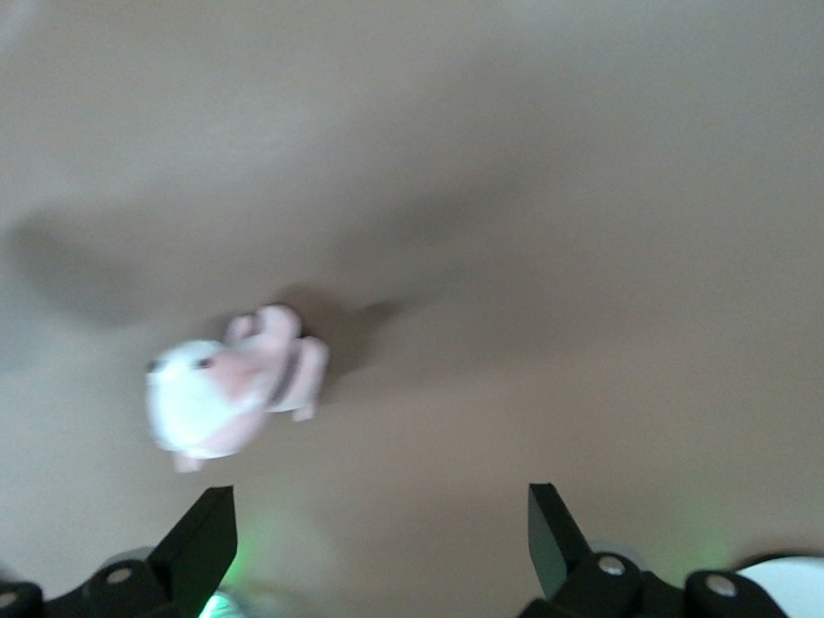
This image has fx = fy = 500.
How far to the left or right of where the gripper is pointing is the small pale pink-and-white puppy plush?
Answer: 0.165 m left.
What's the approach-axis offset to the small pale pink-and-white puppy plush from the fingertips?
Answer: ~0.272 m.
